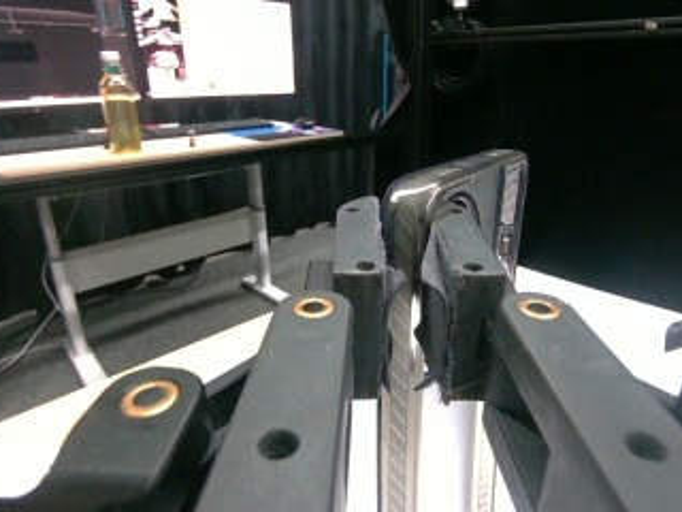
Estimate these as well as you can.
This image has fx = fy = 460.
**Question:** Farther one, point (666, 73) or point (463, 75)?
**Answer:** point (463, 75)

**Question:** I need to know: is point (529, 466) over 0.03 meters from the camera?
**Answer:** yes

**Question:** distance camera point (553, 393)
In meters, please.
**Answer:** 0.06 meters

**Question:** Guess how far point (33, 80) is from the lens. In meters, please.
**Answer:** 1.37 meters

